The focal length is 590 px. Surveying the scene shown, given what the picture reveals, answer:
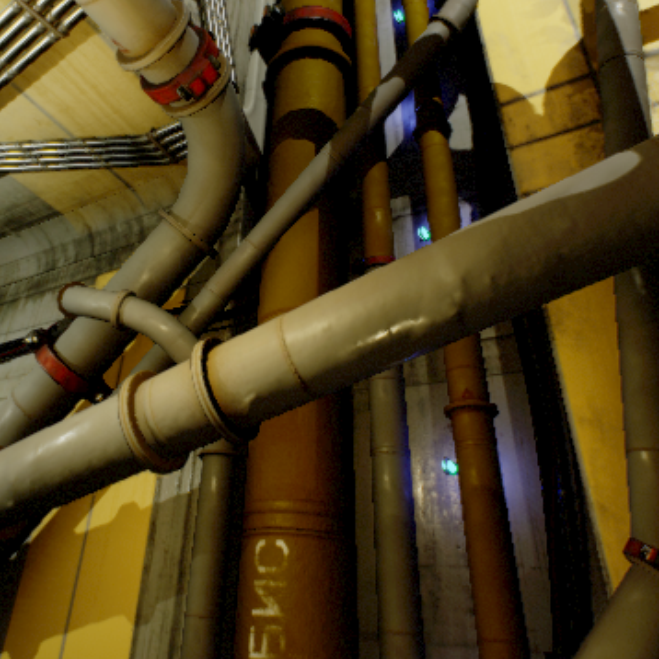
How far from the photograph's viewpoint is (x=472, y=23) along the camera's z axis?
5883 millimetres

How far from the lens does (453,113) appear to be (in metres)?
5.56

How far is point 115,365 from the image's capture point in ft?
17.9

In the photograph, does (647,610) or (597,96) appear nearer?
(647,610)

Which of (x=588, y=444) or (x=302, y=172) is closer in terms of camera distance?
(x=588, y=444)

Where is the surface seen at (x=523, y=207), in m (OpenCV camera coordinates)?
(0.90, -0.61, 2.93)

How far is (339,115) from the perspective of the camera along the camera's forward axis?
18.6 feet

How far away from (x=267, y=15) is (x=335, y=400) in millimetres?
4218

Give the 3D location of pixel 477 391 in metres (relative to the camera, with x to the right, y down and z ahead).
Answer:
(0.90, 0.35, 4.01)

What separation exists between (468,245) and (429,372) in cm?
182

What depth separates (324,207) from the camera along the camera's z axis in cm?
499

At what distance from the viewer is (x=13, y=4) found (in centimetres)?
380

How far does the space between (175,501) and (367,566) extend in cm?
145

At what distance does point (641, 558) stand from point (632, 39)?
3102mm

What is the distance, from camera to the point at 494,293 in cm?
292

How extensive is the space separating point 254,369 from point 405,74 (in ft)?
10.0

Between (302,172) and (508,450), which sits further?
(302,172)

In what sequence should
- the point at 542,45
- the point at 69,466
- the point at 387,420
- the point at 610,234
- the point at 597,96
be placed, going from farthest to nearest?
the point at 542,45
the point at 597,96
the point at 387,420
the point at 69,466
the point at 610,234

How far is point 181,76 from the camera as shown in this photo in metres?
3.93

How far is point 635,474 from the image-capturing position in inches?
121

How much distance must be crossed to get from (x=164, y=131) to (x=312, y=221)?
1.63 m

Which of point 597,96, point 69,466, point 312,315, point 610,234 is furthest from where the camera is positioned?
point 597,96

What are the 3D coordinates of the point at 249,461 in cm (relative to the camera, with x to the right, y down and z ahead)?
(-59, 88, 421)
